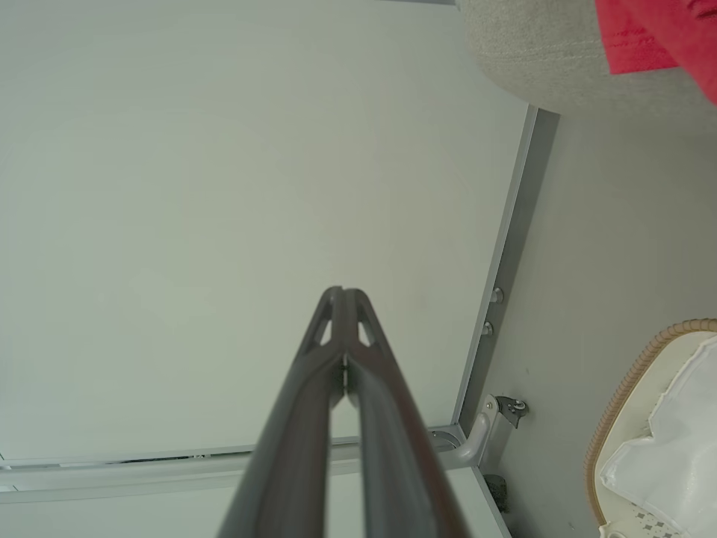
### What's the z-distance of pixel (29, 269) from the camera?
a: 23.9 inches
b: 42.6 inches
a

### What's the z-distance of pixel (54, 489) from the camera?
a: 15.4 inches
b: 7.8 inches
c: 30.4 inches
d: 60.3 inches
c

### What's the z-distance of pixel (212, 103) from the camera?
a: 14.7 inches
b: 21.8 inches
b

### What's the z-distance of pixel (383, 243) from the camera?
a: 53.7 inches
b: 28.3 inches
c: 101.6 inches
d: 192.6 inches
b

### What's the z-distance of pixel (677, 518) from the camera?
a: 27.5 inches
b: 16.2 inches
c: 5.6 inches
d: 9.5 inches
b

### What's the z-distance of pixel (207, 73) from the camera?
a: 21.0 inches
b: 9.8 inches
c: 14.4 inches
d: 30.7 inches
a

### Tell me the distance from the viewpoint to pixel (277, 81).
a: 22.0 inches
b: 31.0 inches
a

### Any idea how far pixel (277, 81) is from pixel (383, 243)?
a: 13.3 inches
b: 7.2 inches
a

